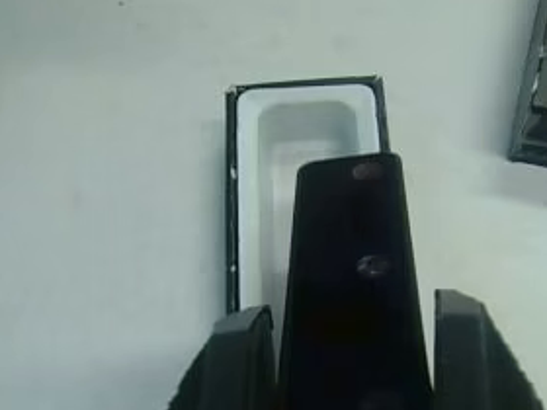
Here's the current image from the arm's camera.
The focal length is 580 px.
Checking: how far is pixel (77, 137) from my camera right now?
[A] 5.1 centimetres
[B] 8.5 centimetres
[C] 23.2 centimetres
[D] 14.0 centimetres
C
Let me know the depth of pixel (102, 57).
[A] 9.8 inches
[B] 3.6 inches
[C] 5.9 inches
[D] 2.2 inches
A
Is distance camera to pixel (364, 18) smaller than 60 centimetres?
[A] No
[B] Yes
B
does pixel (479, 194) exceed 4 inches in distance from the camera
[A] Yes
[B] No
A
